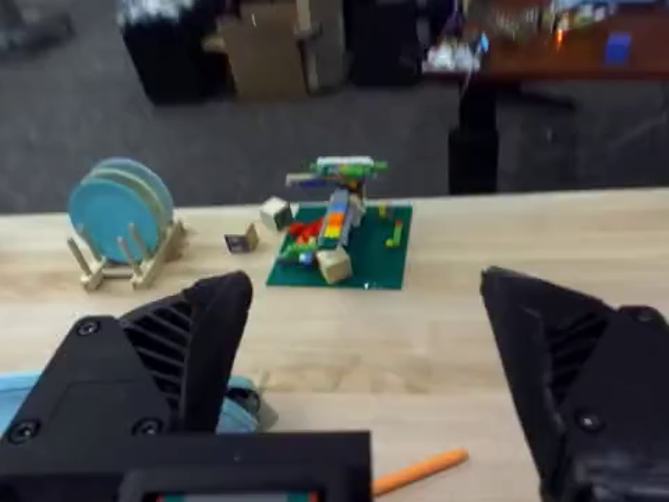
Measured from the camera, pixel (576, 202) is 643 mm away.
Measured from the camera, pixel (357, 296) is 573 mm away.
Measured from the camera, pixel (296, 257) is 611 mm away.
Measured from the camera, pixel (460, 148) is 1541 mm away.
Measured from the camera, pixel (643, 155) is 2267 mm away.
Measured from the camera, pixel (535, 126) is 2611 mm away.
